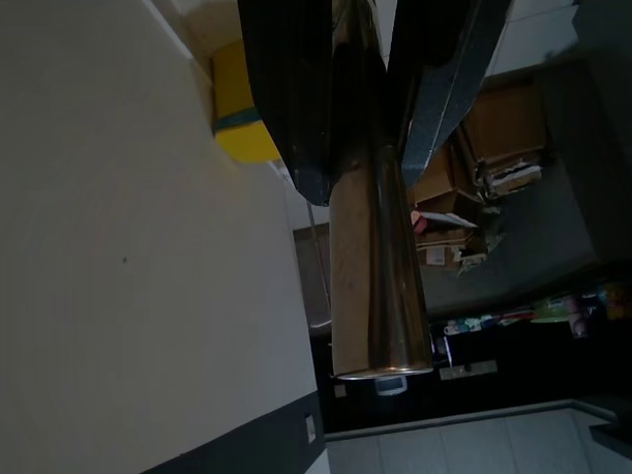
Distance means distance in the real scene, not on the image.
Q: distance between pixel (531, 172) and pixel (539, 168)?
1.0 in.
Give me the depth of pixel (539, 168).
50.0 in.
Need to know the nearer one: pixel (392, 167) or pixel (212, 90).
Pixel (392, 167).
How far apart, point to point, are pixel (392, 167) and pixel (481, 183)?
55.4 in.
